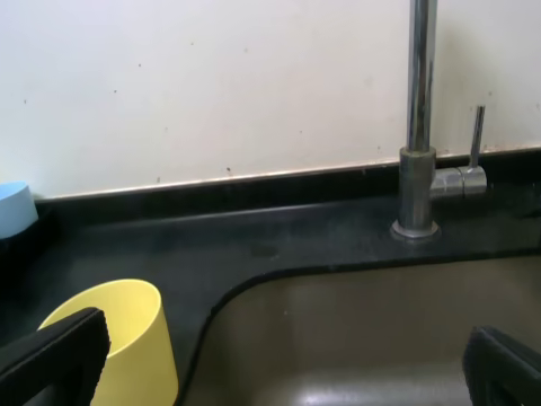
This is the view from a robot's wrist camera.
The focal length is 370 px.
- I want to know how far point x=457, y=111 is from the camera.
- 451 millimeters
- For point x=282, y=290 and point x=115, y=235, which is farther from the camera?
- point x=115, y=235
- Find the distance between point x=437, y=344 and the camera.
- 390 millimeters
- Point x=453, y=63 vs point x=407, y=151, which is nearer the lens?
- point x=407, y=151
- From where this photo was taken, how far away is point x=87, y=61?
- 445 millimeters
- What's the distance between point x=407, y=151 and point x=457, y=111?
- 143 millimeters
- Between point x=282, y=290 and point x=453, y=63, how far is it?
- 332 millimeters
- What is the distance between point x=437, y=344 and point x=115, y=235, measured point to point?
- 414 millimeters
